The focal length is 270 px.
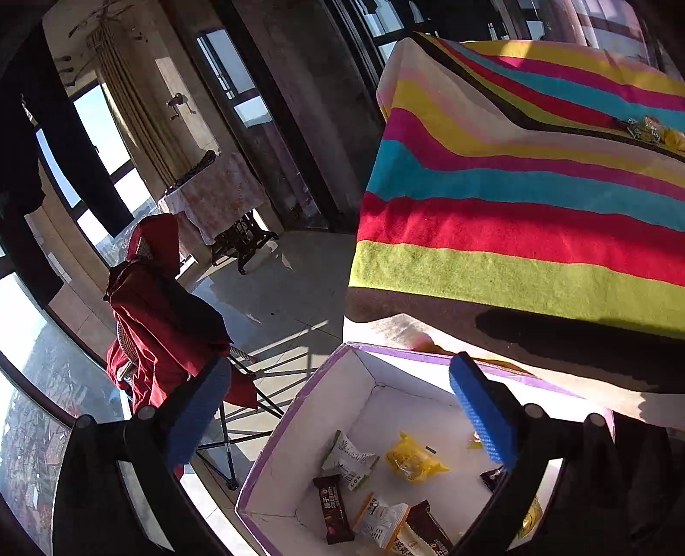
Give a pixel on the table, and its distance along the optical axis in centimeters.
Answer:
[514, 264], 13.8 centimeters

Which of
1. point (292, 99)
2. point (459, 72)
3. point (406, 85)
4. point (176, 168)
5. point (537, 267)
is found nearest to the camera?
point (537, 267)

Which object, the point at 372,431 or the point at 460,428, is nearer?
the point at 460,428

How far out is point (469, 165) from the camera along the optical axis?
0.247 metres

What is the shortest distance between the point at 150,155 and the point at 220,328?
192.2 centimetres

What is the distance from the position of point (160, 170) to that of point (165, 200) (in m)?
0.401

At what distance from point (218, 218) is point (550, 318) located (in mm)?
1687

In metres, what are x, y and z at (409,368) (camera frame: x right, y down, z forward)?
(0.075, 0.101, 0.281)

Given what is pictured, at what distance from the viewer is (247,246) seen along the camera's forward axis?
1.827m

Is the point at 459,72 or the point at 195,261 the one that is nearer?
the point at 459,72

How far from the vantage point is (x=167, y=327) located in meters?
0.423

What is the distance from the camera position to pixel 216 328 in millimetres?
616

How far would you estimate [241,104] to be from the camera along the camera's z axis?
139.0 centimetres

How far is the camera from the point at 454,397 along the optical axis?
0.279 metres

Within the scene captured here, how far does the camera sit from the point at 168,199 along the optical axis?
1.508 metres

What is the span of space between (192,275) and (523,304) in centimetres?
252.4

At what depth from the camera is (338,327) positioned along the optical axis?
1.124 meters

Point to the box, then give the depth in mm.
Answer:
(273, 451), 236 mm

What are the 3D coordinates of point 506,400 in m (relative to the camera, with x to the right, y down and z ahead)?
(0.054, 0.040, 0.068)
